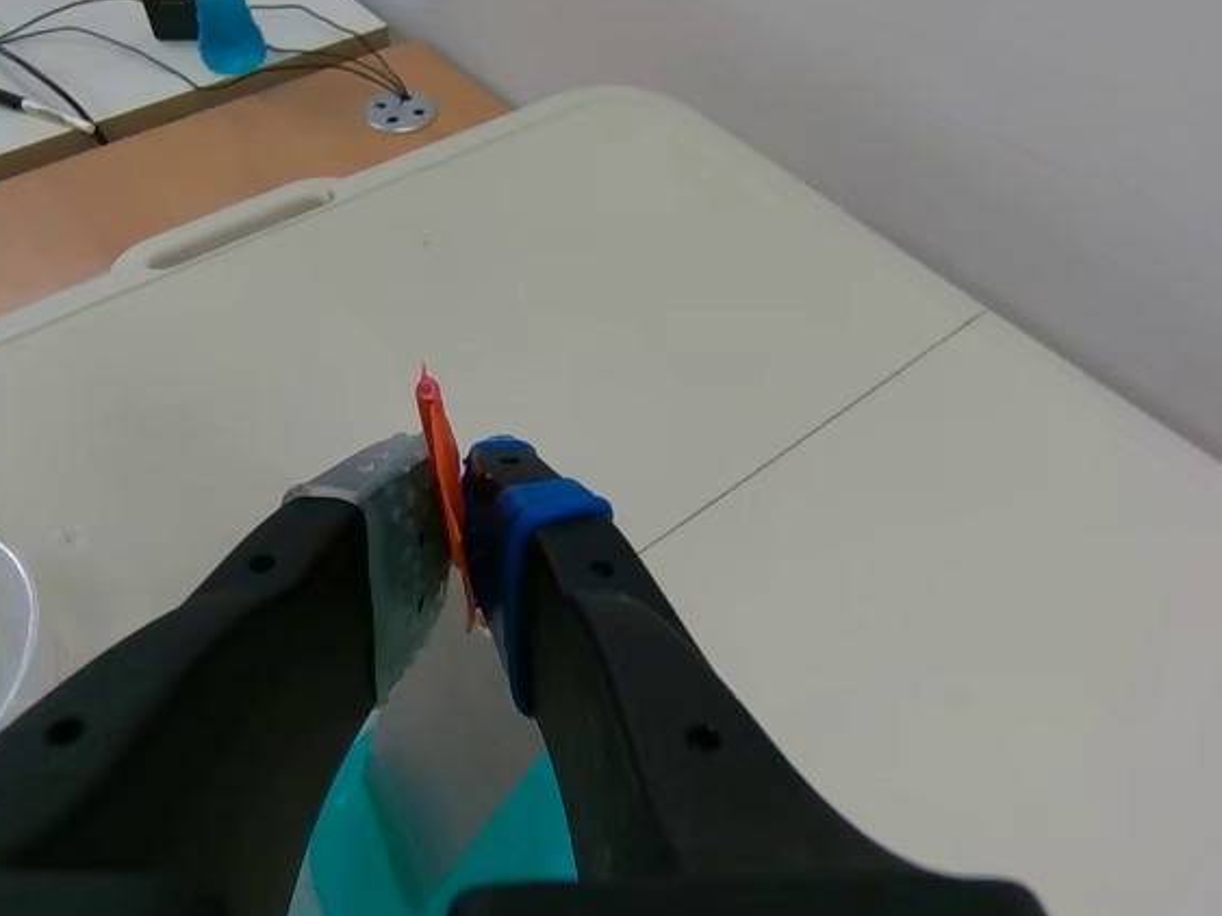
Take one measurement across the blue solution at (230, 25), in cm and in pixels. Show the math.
Real size ≈ 5.4 cm
Edge pixels: (201, 29), (255, 22)
Size in pixels = √((255 - 201)² + (29 - 22)²) = 54 px
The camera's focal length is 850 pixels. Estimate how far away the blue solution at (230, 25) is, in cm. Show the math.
Distance = focal length × real size / size in pixels = 850 × 5.4 / 54 = 85.0 cm
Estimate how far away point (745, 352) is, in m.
0.390
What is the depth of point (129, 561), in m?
0.318
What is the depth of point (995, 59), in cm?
48.4
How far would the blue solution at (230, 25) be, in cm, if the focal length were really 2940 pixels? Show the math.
Distance = focal length × real size / size in pixels = 2940 × 5.4 / 54 = 294.0 cm
